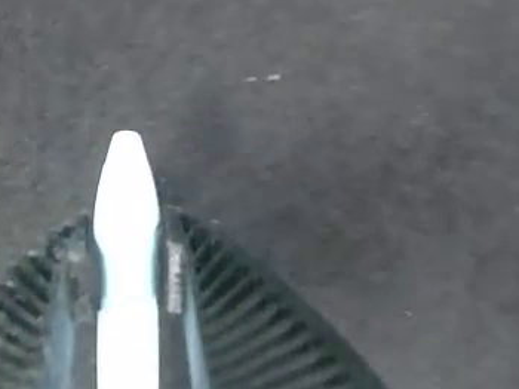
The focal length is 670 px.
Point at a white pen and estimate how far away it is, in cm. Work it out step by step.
Position in the image: (126, 287)
Endpoints: (97, 319), (157, 319)
Apparent span = 157 - 97 = 60 px
Physical span ≈ 1.2 cm
Depth = focal length × physical span / apparent span = 670 × 1.2 / 60 = 13.4 cm
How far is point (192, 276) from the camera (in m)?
0.112
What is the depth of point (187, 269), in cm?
11.5
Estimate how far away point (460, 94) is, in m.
0.136
